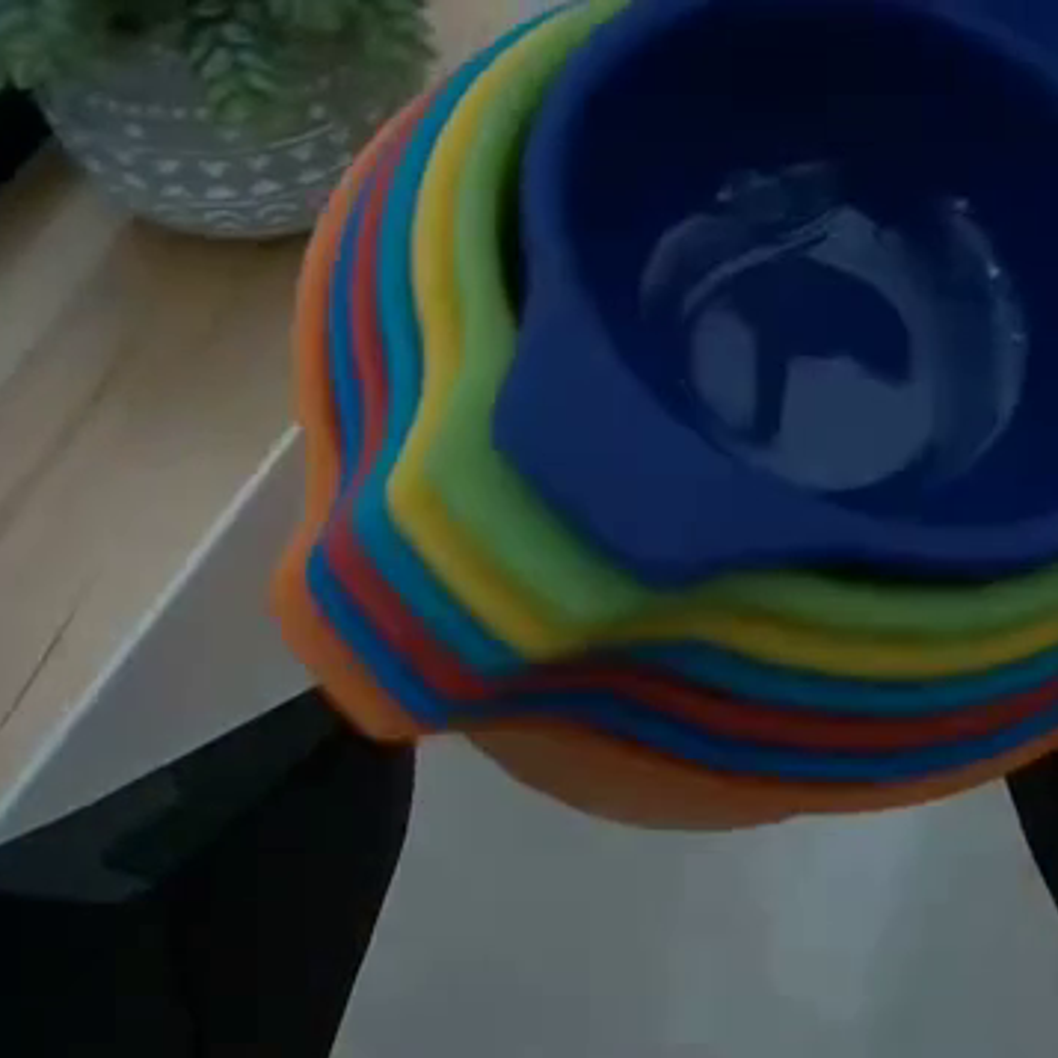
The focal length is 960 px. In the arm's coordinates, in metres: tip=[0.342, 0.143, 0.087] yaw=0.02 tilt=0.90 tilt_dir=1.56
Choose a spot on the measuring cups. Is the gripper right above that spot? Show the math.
Measuring cups: pixel (786, 446)
Where the gripper would land: (681, 885)
Gap right in the picture ≈ 0.001 m
Gap up in the picture ≈ 0.009 m
Picture right, in the arm's axes = (cos(yaw), sin(yaw)) = (cos(0.02), sin(0.02)) = (1.000, 0.020)
Picture up, in the arm's axes = (-sin(yaw), cos(yaw)) = (-0.020, 1.000)
Move = gap right * picture right + gap up * picture up = 0.001 * (1.000, 0.020) + 0.009 * (-0.020, 1.000) = (0.001, 0.009) m
New position = tip + move = (0.342, 0.143) + (0.001, 0.009) = (0.343, 0.152) m
Length of the move = sqrt(0.001^2 + 0.009^2) = 0.009 m
Lined up (within 0.02 m)? 0.009 < 0.02, so yes
